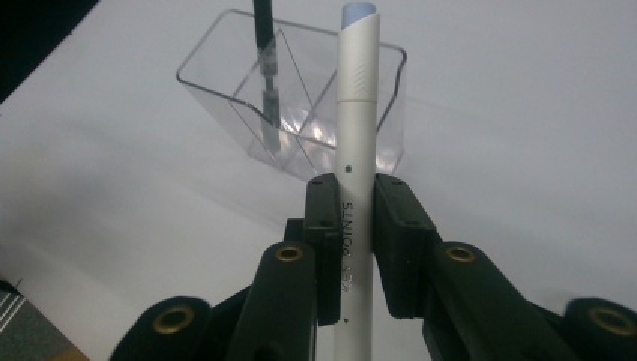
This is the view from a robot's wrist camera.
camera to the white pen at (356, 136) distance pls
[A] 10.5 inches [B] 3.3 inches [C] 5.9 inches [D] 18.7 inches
[B]
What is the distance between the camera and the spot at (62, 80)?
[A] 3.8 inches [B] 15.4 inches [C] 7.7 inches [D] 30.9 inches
[B]
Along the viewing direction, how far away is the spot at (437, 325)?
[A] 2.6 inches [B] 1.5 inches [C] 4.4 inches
[A]
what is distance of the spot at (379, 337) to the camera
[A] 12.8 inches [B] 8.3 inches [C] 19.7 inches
[B]
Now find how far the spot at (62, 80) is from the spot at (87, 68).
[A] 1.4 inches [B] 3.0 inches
[A]
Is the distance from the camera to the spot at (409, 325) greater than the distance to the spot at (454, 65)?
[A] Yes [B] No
[B]
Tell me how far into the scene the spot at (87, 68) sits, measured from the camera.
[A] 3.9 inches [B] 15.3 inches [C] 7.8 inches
[B]
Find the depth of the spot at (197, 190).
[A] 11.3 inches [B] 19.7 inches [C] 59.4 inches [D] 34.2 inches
[A]
